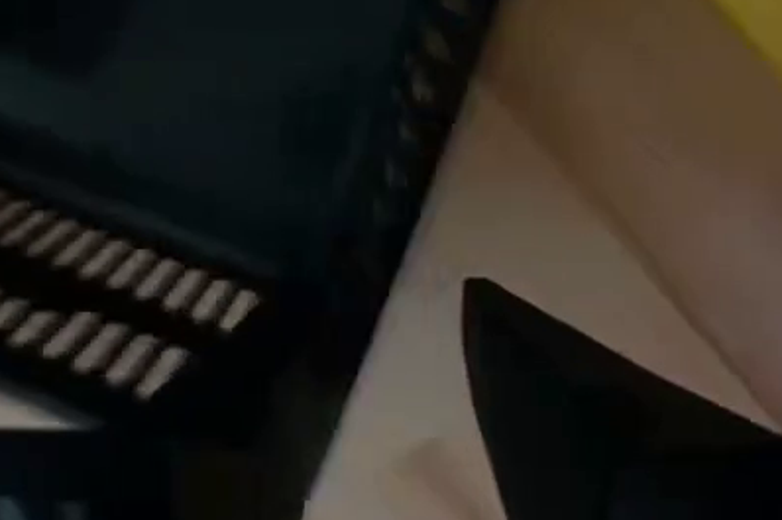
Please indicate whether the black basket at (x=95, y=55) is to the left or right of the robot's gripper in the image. Left.
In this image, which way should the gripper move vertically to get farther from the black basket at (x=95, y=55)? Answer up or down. Down.
